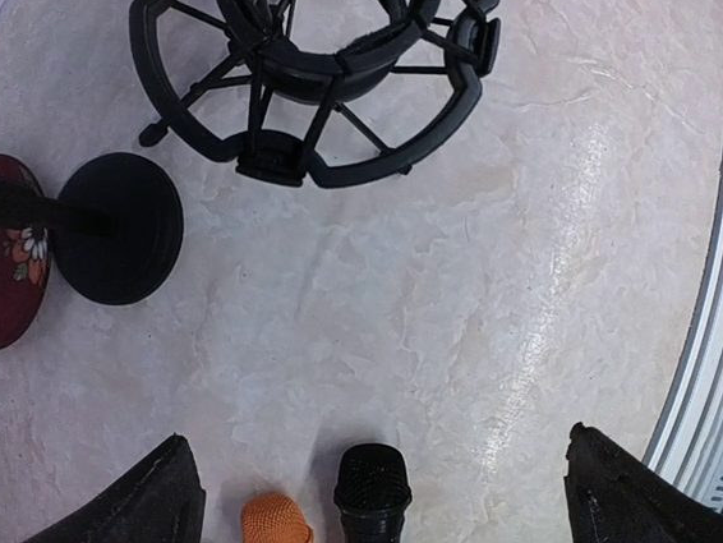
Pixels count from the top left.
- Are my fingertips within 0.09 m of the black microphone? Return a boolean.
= false
